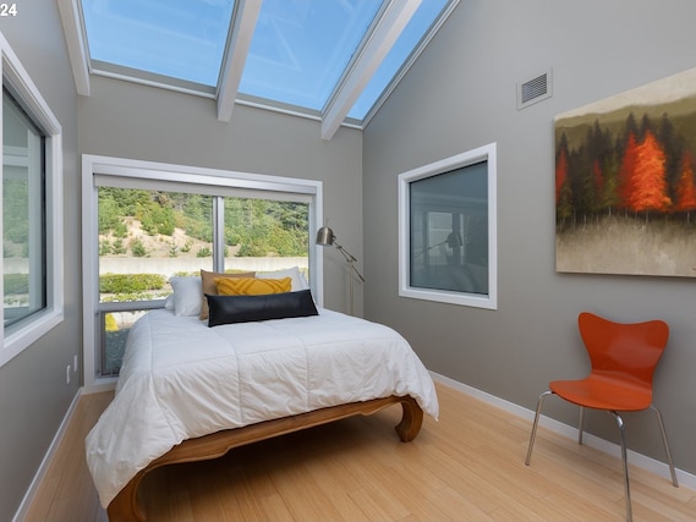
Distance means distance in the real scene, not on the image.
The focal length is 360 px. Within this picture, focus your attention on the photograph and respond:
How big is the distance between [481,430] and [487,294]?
3.49ft

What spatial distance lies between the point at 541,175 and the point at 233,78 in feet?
8.56

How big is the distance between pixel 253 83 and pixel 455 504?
379cm

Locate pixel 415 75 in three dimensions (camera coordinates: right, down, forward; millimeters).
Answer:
(668, -1837, 3587)

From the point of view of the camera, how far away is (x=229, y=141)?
3740 mm

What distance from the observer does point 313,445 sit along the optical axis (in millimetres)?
2250

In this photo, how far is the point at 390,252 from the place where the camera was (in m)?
4.01

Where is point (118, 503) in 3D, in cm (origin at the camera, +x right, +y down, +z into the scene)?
(-94, 99, 151)

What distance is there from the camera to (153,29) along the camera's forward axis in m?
2.92

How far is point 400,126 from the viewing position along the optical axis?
12.5 feet

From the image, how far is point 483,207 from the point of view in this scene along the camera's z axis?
118 inches

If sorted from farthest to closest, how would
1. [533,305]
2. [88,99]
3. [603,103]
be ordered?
[88,99] → [533,305] → [603,103]

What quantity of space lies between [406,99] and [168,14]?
86.0 inches

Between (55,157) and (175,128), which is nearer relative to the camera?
(55,157)

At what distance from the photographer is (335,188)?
4.32 m

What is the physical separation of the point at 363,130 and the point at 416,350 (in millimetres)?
2677

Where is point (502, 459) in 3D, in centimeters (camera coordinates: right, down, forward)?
(88, 113, 206)

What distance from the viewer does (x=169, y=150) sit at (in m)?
3.47

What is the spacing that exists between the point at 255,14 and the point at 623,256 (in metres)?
2.85

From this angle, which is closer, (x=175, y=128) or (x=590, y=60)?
(x=590, y=60)

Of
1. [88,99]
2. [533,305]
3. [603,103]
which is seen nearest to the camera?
[603,103]

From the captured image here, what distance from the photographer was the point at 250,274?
10.8ft
